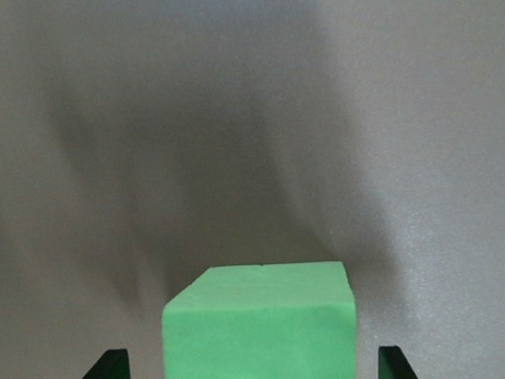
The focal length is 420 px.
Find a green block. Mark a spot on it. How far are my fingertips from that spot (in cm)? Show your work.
Where the fingertips would meet: at (255, 355), depth ≈ 16.4 cm
Green block: at (260, 336), depth ≈ 12.3 cm
Forward = object depth - fingertip depth = 12.3 - 16.4 = -4.1 cm
Right of the fingertips ≈ 0.4 cm
Down from the fingertips ≈ -2.0 cm
Total distance = √(forward² + right² + down²) = √((-4.1)² + 0.4² + (-2.0)²) = 4.6 cm
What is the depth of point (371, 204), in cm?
18.0
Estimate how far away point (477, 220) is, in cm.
17.7
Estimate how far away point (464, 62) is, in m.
0.173
